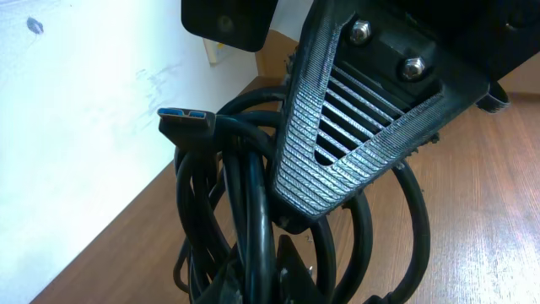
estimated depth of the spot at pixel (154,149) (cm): 59.3
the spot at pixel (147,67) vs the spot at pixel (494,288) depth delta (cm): 20.0
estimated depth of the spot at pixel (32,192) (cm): 39.7
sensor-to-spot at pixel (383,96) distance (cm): 8.5
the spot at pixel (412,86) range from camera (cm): 8.6
